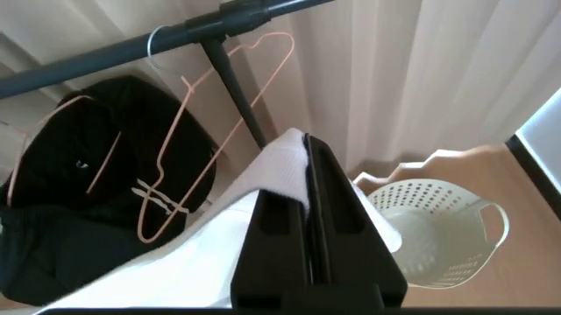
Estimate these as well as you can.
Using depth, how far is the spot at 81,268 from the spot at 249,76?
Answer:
20.3 in
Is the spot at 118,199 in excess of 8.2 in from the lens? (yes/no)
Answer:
yes
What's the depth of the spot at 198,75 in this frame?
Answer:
27.1 in
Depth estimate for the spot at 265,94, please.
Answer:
29.4 in
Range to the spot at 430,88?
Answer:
34.3 in
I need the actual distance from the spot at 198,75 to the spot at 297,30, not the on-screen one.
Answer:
10.2 in
